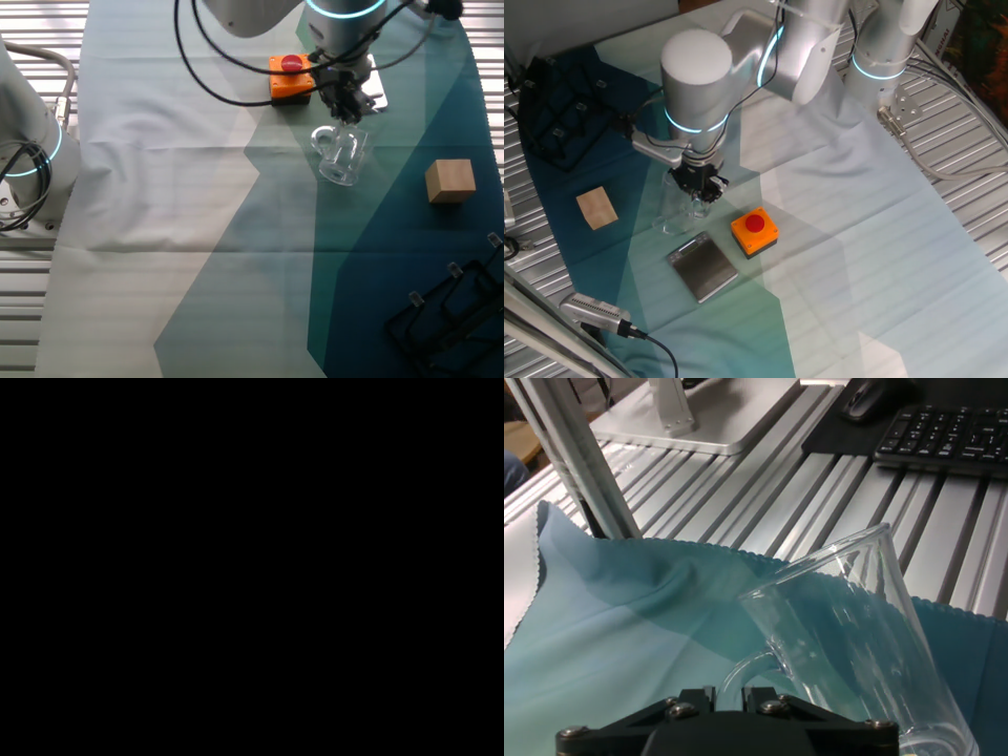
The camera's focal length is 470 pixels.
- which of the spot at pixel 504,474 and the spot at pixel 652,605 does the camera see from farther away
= spot at pixel 504,474
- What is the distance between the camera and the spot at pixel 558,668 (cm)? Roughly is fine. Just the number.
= 40
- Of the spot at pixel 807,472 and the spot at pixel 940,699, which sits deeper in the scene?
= spot at pixel 807,472
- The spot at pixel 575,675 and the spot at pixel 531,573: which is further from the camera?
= spot at pixel 531,573
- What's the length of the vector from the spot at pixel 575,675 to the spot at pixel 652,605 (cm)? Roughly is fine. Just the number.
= 9
